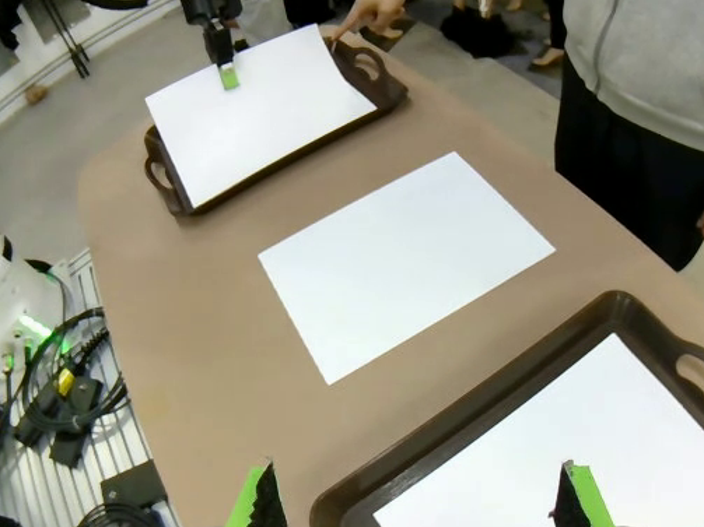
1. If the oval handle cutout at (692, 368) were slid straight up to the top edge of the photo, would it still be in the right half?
yes
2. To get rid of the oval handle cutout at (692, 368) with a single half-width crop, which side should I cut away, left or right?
right
